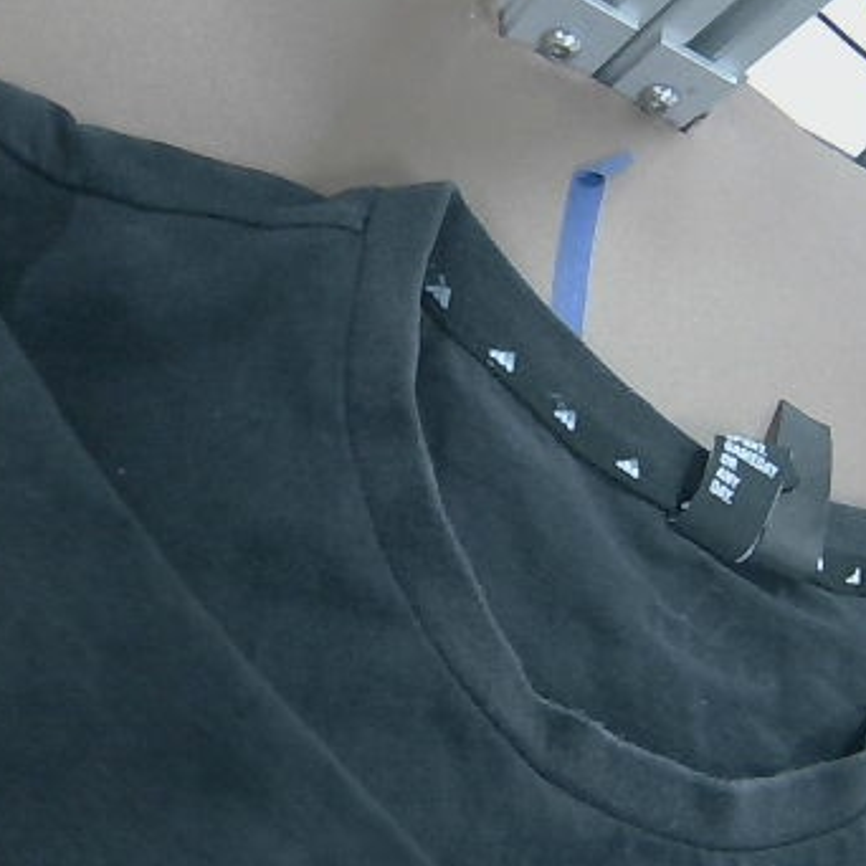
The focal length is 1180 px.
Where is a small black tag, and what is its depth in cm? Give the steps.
Pixel: (722, 517)
Edges: (704, 475), (770, 513)
Size in the image = √((770 - 704)² + (513 - 475)²) = 76 px
Real size ≈ 2.0 cm
Depth = focal length · real size / size in the image = 1180 · 2.0 / 76 = 31.1 cm
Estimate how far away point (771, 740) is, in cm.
28.2
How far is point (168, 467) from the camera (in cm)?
22.4
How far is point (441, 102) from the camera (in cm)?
29.0
